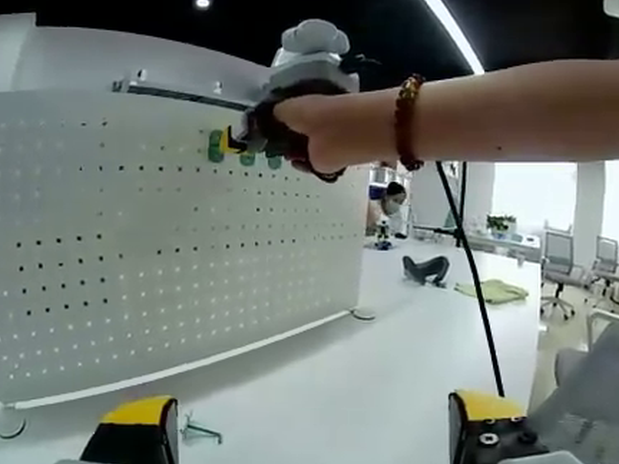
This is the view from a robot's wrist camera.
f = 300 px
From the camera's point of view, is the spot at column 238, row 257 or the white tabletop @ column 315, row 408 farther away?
The spot at column 238, row 257.
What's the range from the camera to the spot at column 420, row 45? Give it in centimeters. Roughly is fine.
303 cm.
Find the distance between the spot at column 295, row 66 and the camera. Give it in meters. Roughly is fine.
0.24 m.
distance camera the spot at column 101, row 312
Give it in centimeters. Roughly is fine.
29 cm.
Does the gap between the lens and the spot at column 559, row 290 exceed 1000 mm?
Yep.
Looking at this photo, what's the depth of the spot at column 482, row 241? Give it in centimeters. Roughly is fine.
305 cm.
